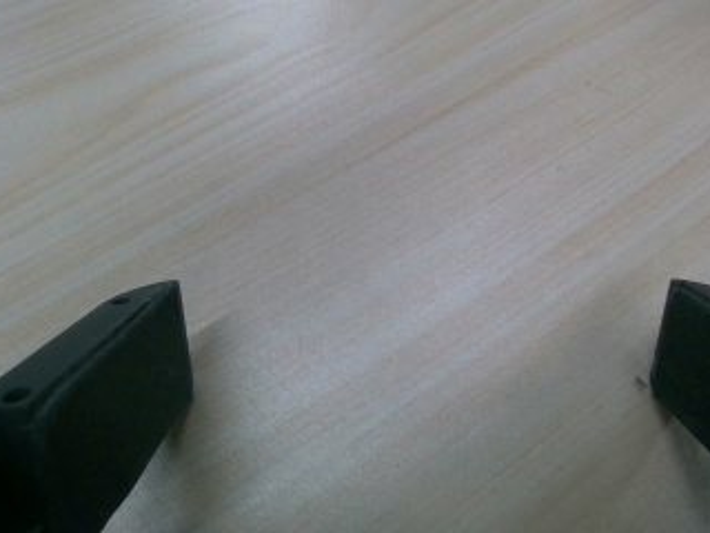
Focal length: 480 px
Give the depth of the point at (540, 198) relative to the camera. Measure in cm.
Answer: Maybe 11.8 centimetres.
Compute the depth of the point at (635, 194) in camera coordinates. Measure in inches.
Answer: 4.6 inches or so.
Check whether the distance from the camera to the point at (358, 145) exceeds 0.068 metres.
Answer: Yes.
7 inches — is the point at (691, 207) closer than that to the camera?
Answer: Yes.
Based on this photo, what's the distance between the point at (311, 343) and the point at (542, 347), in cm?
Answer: Estimated: 5.0 centimetres.
